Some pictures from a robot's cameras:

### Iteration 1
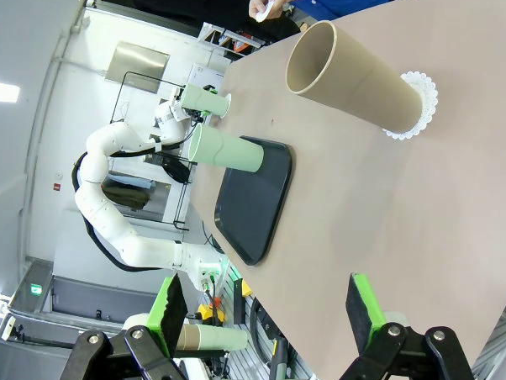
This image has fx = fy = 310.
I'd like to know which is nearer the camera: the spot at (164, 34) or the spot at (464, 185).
the spot at (464, 185)

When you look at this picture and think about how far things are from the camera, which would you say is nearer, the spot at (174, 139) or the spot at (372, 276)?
the spot at (372, 276)

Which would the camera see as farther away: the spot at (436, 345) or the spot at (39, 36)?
the spot at (39, 36)

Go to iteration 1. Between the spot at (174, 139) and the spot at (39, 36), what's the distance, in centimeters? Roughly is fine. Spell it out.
two hundred eighty-one centimetres


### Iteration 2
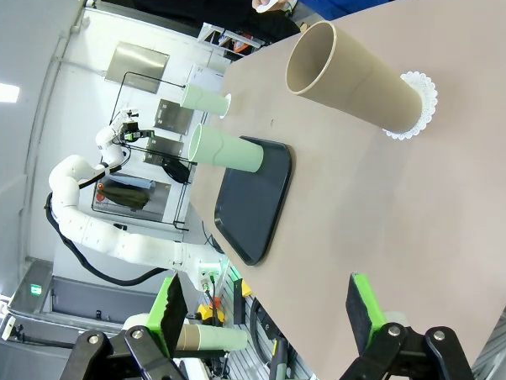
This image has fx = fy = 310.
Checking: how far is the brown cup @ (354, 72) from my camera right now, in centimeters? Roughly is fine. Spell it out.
twenty-seven centimetres

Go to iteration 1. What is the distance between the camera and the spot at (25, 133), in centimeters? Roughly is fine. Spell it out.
three hundred one centimetres


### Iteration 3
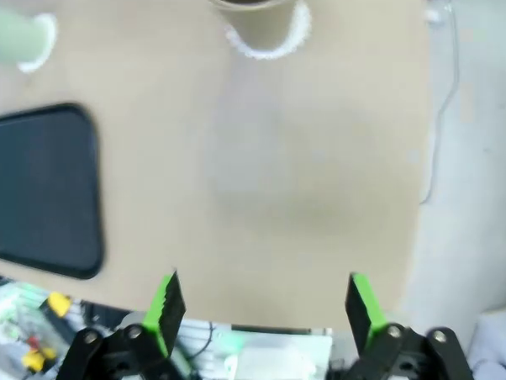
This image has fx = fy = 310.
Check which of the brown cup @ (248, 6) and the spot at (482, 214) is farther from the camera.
the spot at (482, 214)

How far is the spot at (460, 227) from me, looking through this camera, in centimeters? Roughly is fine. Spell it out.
one hundred sixteen centimetres

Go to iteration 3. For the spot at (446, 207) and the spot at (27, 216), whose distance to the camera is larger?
the spot at (446, 207)

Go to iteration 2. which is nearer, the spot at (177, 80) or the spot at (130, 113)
the spot at (130, 113)

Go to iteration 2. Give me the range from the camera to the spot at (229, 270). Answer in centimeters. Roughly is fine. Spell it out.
one hundred seven centimetres

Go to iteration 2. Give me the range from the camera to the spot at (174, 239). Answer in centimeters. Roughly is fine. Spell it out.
four hundred fifty-eight centimetres

